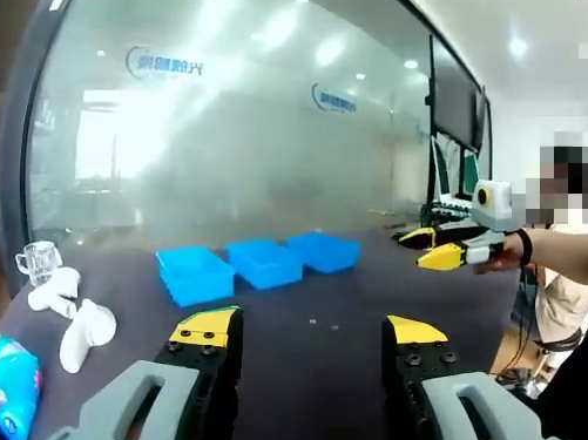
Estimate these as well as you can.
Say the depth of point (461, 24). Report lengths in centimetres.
Seen from the camera, point (461, 24) lies at a depth of 118.2 centimetres.

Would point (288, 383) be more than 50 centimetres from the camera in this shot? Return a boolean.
False

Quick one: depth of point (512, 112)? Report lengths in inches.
The estimated depth of point (512, 112) from the camera is 81.7 inches.

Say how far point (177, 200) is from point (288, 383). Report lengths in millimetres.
The distance from point (177, 200) to point (288, 383) is 564 millimetres.

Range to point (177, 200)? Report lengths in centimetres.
The estimated depth of point (177, 200) from the camera is 63.9 centimetres.

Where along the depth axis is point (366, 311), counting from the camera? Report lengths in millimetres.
The camera is separated from point (366, 311) by 390 millimetres.

